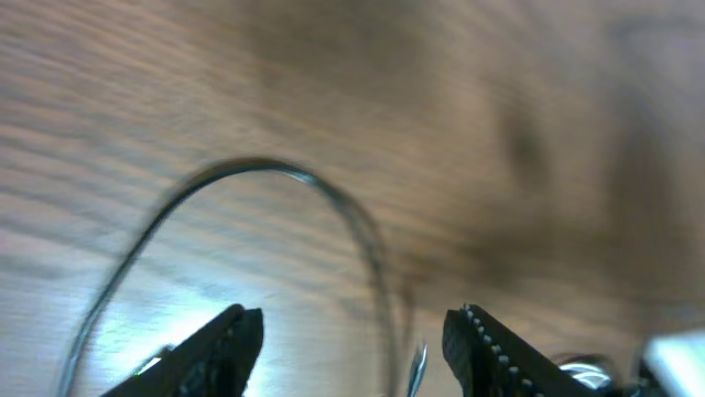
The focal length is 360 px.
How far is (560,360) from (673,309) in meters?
0.142

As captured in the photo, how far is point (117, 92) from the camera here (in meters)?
0.172

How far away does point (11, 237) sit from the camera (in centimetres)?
16.7

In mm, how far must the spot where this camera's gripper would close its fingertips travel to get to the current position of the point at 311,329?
139

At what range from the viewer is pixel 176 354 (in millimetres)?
66

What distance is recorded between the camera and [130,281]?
186mm

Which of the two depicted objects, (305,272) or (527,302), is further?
(527,302)

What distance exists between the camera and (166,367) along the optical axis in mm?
62

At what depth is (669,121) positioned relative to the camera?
0.987 ft

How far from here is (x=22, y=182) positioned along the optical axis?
0.166 m

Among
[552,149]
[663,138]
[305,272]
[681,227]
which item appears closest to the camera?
[305,272]

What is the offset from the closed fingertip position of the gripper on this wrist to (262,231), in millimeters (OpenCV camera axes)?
(-52, -15, 109)

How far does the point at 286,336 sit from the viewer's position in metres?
0.219

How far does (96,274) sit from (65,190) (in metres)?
0.044

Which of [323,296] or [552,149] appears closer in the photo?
[323,296]

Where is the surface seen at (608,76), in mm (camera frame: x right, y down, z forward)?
(194, -94, 272)

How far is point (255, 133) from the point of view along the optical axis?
196 millimetres

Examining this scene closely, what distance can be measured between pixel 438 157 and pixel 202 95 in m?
0.145

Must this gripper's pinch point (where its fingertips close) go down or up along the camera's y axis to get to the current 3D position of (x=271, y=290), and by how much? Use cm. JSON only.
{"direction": "down", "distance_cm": 2.0}

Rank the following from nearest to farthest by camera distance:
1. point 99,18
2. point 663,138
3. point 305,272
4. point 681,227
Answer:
point 99,18 → point 305,272 → point 663,138 → point 681,227

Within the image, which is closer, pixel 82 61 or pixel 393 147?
pixel 82 61

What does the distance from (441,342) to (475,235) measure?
0.081 meters

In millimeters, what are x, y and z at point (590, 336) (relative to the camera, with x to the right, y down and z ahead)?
(205, 120, 308)

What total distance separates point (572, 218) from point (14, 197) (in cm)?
35.0

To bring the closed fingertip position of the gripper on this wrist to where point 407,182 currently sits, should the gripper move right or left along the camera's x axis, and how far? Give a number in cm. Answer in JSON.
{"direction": "right", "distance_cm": 3.4}

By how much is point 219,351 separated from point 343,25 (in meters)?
0.183

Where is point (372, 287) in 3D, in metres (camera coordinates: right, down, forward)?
(0.011, 0.057, 0.232)
